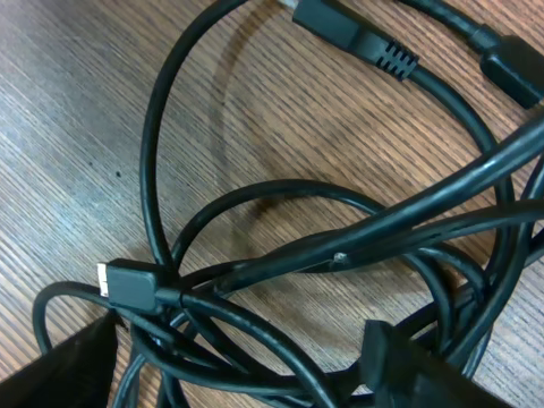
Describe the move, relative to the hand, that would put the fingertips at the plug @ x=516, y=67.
Right: 84 mm; up: 63 mm; forward: 49 mm
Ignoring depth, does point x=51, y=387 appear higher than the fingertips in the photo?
No
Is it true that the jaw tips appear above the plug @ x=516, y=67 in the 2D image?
No
